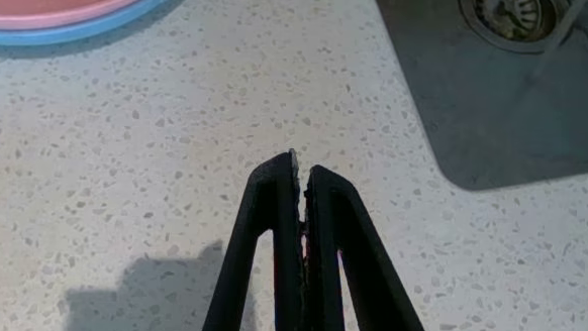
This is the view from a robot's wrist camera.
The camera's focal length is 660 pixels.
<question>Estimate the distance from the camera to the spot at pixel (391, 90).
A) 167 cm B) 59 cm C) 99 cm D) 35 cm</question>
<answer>D) 35 cm</answer>
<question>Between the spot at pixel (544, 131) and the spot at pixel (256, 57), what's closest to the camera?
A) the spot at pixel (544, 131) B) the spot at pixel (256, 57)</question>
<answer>B) the spot at pixel (256, 57)</answer>
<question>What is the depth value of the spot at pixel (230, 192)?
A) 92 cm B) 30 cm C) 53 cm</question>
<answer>B) 30 cm</answer>
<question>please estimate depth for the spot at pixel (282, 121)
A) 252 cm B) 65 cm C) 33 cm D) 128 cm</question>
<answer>C) 33 cm</answer>
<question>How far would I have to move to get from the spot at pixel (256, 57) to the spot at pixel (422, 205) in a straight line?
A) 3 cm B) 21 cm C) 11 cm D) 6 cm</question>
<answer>C) 11 cm</answer>
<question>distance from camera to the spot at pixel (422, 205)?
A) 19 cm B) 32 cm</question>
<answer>B) 32 cm</answer>
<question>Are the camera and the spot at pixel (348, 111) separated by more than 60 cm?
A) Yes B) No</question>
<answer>B) No</answer>
